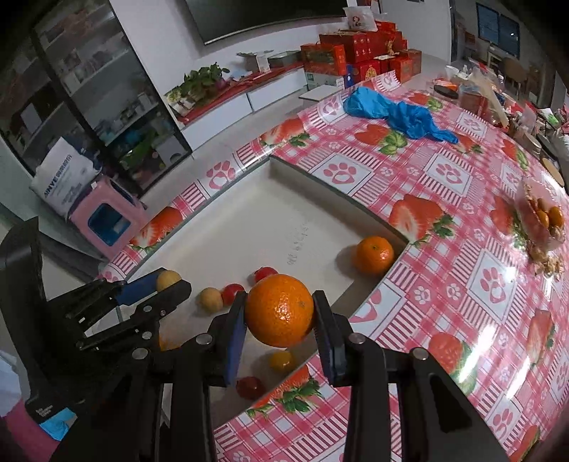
Which is closest to the camera between the spot at pixel (221,113) and the pink strawberry-pattern cloth at (445,284)? pink strawberry-pattern cloth at (445,284)
How much distance separates the camera from the blue plastic bag at (398,114) in mm? A rough figure will do. 311
Along the viewing direction, how far away is the pink stool at (107,217) in mm? A rough figure will do. 877
What's the length of the vector from the blue plastic bag at (398,114) to the pink strawberry-pattern cloth at (445,284) in mm? A rough figure will do. 319
Report the depth value at the spot at pixel (220,374). Answer in mm. A rough figure will do. 62
What's the camera depth reading for the spot at pixel (112,361) in mm? A rough figure will do. 86
Which one's nearer, the spot at pixel (216,182) or the spot at pixel (141,189)? spot at pixel (216,182)
I need to know if the spot at pixel (211,236) is closer than 100 mm to the camera. (yes/no) No
